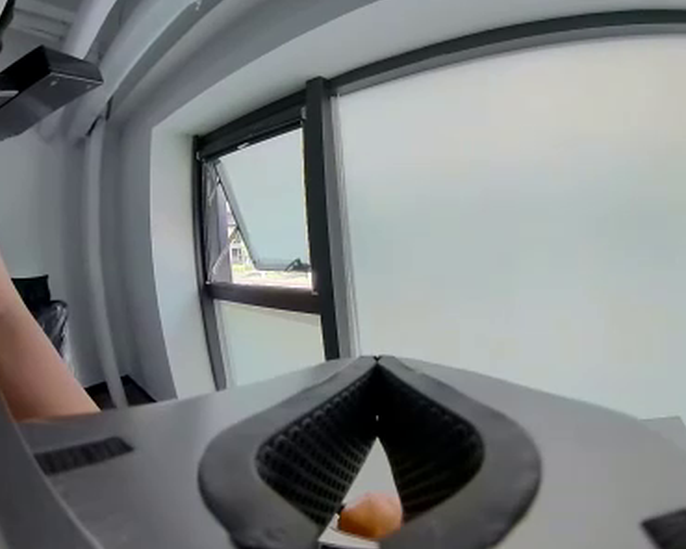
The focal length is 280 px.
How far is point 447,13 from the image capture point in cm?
51.9

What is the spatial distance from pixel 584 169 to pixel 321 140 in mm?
887

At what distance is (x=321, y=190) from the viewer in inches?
38.76

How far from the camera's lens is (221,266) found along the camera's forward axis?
1.620 m

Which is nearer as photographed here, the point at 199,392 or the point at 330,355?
the point at 330,355

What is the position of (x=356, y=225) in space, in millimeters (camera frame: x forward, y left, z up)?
(1047, -51, 184)

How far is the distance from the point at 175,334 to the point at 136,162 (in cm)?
98.5

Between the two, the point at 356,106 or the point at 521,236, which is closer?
the point at 521,236

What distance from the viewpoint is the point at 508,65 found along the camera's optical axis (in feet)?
2.065

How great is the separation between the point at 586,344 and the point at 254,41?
147.0cm

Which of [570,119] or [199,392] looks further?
[199,392]

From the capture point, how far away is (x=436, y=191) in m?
0.860

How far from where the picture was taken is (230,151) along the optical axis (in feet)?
4.198

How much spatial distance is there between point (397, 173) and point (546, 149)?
0.495 metres

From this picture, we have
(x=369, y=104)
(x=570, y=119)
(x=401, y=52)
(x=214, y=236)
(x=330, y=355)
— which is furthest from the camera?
(x=214, y=236)

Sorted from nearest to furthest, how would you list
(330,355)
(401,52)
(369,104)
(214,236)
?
(401,52) → (369,104) → (330,355) → (214,236)

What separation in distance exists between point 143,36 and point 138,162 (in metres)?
0.796

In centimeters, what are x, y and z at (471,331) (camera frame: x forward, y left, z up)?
(89.6, -42.7, -20.3)

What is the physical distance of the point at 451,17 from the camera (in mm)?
532

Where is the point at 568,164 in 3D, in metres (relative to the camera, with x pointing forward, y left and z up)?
(0.620, -0.658, 0.297)

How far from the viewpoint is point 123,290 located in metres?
1.733

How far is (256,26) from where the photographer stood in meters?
0.711

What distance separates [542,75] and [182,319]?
1.923m
